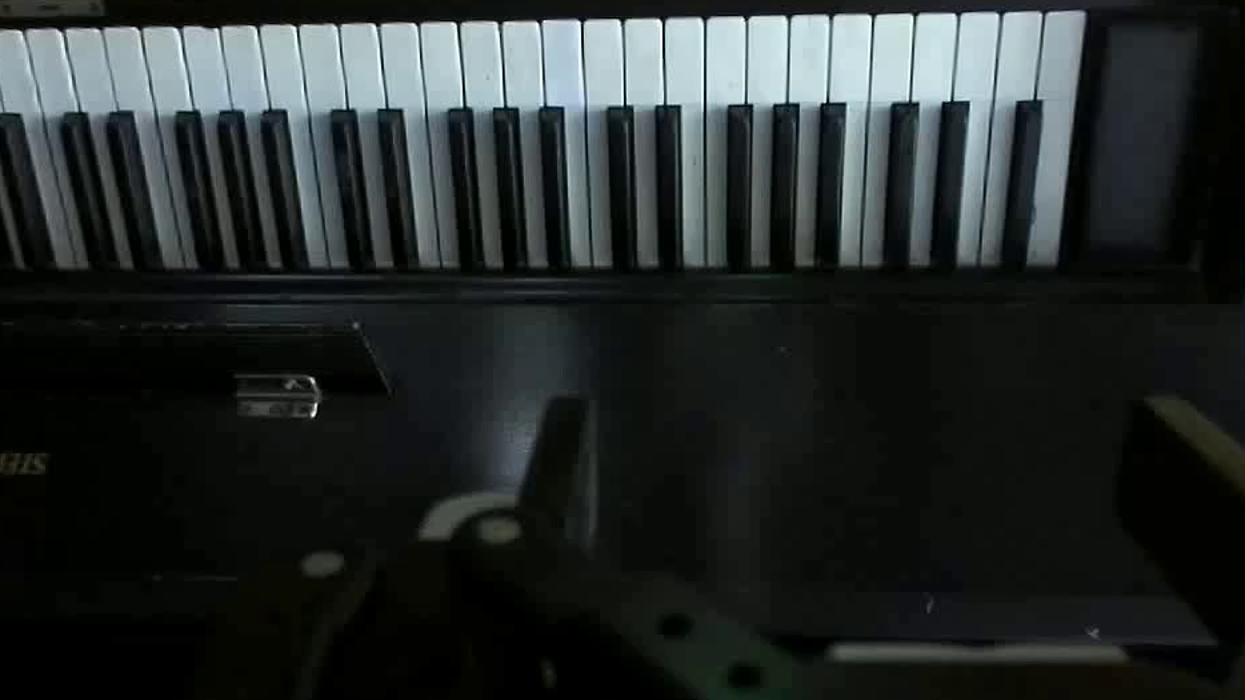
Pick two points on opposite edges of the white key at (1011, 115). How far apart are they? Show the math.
Real size ≈ 14.3 cm
Edges: (996, 264), (1022, 12)
Apparent size = √((1022 − 996)² + (264 − 12)²) = 253 px
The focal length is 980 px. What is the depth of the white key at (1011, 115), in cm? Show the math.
Depth = focal length × real size ÷ apparent size = 980 × 14.3 ÷ 253 = 55.4 cm
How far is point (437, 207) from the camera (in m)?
0.596
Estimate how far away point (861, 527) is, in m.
0.446
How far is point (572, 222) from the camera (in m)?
0.594
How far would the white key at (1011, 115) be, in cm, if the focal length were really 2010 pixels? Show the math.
Depth = focal length × real size ÷ apparent size = 2010 × 14.3 ÷ 253 = 113.6 cm
